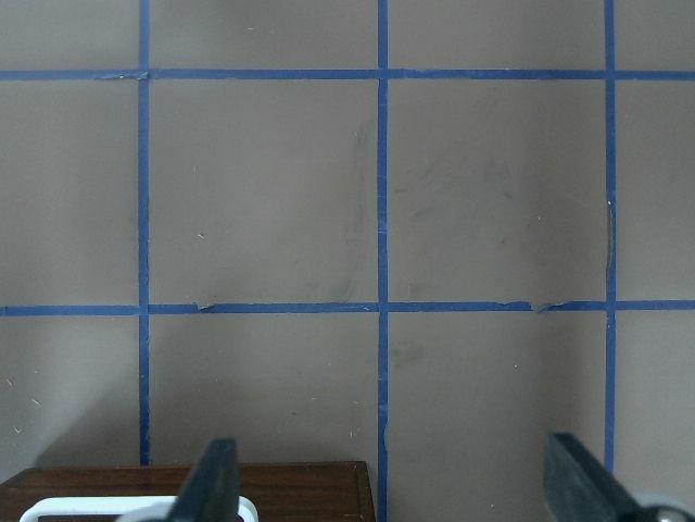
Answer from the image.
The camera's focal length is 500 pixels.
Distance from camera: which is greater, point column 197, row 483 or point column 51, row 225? point column 51, row 225
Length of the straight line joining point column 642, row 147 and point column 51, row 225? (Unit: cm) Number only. 61.4
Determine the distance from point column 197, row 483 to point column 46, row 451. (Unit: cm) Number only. 50.5
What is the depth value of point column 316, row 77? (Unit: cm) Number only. 51.4
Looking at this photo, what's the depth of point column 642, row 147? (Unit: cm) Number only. 52.2
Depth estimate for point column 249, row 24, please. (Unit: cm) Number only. 51.1
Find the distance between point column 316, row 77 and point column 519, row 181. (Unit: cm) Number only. 23.5
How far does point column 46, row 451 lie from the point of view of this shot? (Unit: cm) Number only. 51.3
